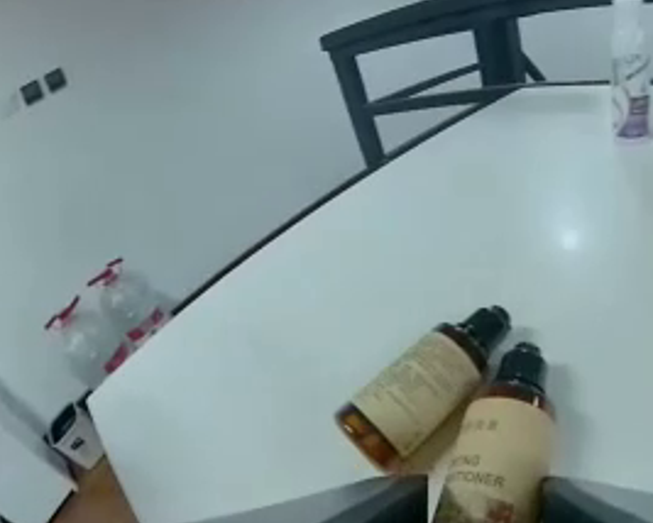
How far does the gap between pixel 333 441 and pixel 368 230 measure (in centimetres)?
19.3

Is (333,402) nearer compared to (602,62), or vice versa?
(333,402)

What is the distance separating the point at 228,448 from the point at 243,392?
3.6 centimetres

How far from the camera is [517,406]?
0.095 metres

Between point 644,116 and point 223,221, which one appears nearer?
point 644,116

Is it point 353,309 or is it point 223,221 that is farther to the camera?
point 223,221

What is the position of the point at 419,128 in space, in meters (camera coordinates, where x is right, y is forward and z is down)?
(0.715, 2.995, -1.130)

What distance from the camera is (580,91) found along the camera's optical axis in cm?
50.2

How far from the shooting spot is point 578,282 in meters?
0.161

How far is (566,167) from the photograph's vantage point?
27.7 centimetres

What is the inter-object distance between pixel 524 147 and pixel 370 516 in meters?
0.386

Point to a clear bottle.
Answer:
[629,69]

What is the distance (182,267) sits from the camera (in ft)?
7.320

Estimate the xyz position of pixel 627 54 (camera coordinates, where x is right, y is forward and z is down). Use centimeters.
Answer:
(24.6, 23.4, -20.0)

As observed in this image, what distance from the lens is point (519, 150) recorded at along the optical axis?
35.2 centimetres

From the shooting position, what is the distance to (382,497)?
0.288 ft

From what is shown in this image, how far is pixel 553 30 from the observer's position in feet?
13.695

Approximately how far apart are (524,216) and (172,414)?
0.869ft
